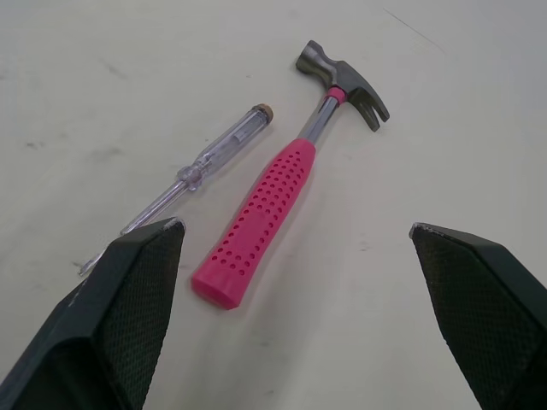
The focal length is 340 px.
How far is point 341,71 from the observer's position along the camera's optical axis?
0.229 m

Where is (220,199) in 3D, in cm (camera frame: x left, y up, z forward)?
(2.9, 0.4, 17.8)

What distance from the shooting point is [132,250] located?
7.0 centimetres

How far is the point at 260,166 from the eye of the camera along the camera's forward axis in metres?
0.194

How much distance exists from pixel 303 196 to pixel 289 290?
0.057 meters

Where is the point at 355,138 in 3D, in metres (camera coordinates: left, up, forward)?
(-0.056, 0.047, 0.232)

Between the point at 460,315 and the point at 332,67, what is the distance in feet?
0.636

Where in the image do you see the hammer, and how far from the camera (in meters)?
(283, 201), 0.174 meters

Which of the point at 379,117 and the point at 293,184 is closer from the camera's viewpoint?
the point at 293,184

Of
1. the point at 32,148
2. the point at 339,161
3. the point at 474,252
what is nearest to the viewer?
the point at 474,252

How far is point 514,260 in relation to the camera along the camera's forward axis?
0.225 ft

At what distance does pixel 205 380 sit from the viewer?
0.141 meters

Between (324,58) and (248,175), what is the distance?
4.17 inches

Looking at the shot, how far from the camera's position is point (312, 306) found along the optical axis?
6.67 inches

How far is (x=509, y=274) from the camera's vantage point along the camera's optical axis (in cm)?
6.5

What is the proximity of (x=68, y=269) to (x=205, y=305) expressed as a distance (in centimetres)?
6.1

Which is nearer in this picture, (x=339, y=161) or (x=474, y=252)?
(x=474, y=252)

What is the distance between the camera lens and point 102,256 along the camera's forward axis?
0.068 m
